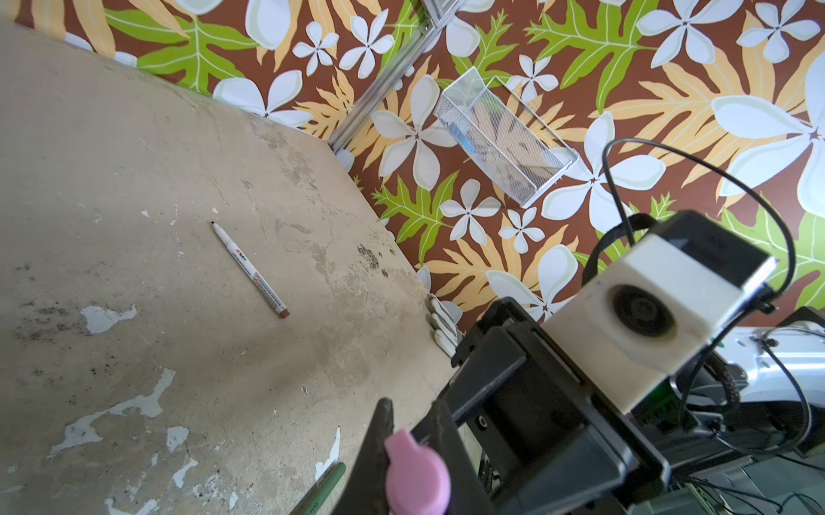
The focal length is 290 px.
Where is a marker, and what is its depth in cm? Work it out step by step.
Pixel: (233, 249)
Edge pixels: (212, 222), (286, 316)
Size in pixels = √((286 - 212)² + (316 - 222)²) = 120 px
Physical size ≈ 13.1 cm
Distance from the camera = focal length · physical size / size in pixels = 290 · 13.1 / 120 = 31.7 cm
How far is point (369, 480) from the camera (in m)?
0.063
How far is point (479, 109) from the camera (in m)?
0.678
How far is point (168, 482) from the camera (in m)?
0.189
